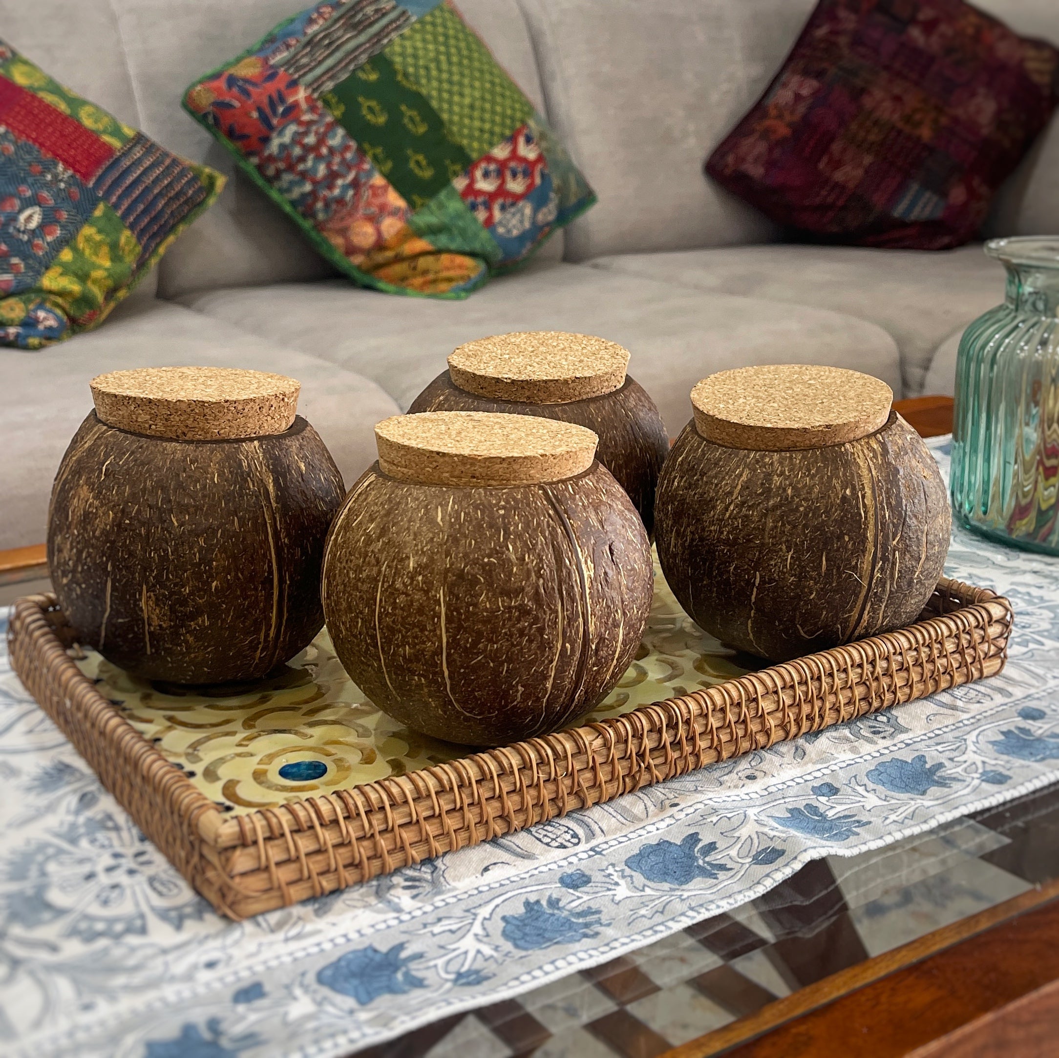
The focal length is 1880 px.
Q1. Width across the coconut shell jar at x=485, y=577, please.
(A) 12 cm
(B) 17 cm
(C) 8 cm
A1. A

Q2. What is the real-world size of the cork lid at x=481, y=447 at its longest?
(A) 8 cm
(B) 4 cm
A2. A

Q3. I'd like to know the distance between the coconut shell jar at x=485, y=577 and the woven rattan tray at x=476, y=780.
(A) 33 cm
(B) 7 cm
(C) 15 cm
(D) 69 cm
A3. B

